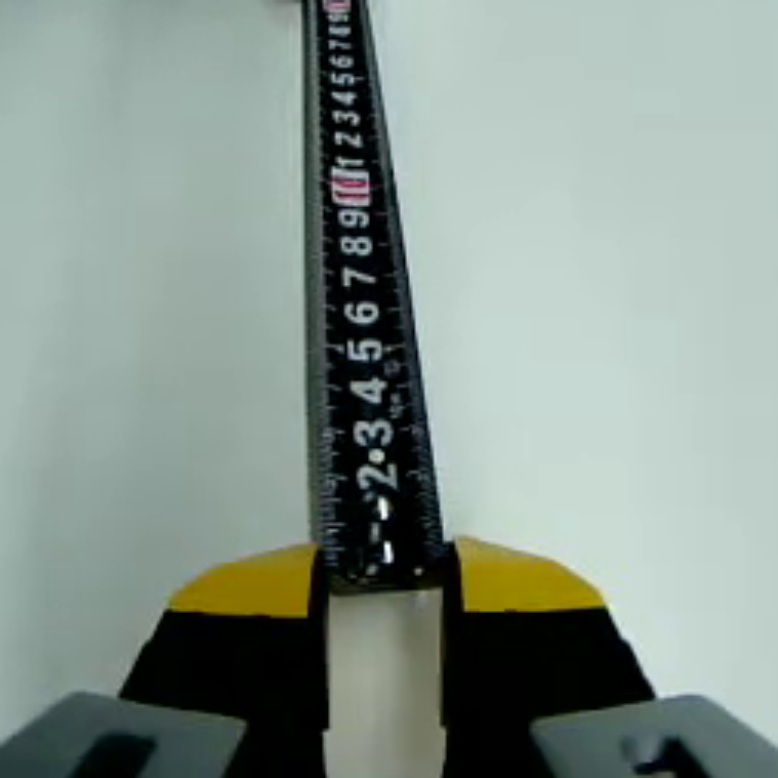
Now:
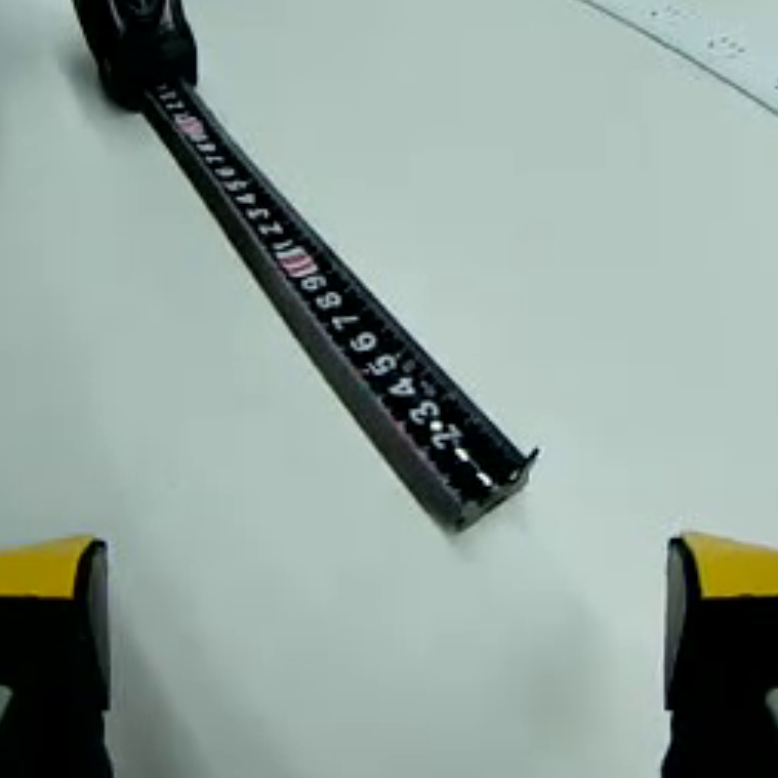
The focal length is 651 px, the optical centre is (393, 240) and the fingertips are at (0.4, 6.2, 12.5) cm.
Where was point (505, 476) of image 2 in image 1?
[409, 565]
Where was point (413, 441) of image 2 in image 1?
[333, 462]
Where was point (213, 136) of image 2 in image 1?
[354, 20]
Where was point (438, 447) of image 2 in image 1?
[358, 484]
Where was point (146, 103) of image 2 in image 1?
out of view
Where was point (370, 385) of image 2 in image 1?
[331, 369]
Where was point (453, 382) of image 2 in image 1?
[425, 415]
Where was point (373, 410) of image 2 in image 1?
[317, 400]
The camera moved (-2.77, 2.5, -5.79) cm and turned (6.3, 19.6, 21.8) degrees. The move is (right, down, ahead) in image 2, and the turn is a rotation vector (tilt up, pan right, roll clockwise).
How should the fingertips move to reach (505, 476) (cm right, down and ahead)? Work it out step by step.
In image 1: (409, 565)
Lens distortion: too large to triangulate
Depth: about 16.0 cm
Right of the camera: about 2.9 cm
Down from the camera: about 6.2 cm
Offset = (right, down, depth) - fingertips = (2.9, 6.2, 16.0) - (0.4, 6.2, 12.5) = (2.5, 0.0, 3.5) cm
Between the fingers? no
